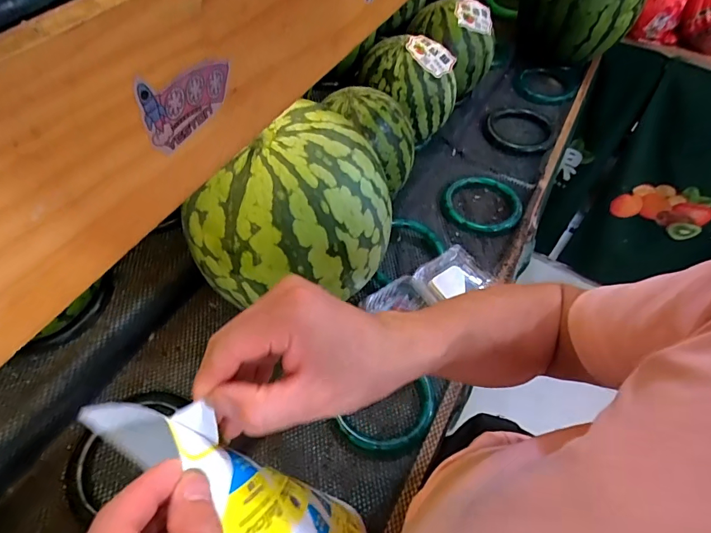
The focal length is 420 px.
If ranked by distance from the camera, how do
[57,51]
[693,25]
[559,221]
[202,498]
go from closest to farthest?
1. [57,51]
2. [202,498]
3. [693,25]
4. [559,221]

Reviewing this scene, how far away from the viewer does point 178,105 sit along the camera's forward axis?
0.665ft

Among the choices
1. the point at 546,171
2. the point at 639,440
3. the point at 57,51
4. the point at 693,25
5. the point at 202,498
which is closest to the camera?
the point at 57,51

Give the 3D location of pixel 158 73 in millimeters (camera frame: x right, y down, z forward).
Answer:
(-88, -86, 187)

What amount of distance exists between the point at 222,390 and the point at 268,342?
1.42 inches

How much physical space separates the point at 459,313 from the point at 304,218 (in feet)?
0.558

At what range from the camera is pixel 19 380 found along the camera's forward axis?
18.26 inches

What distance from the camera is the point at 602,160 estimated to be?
4.747ft

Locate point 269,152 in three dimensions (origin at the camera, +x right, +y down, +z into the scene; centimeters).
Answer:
(-8.3, -11.0, 40.7)

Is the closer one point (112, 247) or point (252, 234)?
point (112, 247)

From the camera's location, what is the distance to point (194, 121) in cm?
21.7

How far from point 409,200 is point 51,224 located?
63.1 cm

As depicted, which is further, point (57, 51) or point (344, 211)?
point (344, 211)

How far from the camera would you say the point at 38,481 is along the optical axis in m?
0.479

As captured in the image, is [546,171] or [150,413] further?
[546,171]

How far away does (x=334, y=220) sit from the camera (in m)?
0.419

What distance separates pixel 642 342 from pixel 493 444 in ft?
0.833

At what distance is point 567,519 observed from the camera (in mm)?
231

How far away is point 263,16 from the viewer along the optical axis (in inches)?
9.13

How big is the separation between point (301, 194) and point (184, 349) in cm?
31.8

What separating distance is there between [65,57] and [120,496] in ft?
0.578

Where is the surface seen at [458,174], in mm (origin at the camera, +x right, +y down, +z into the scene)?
(197, -178, 814)

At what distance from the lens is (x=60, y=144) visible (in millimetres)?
159
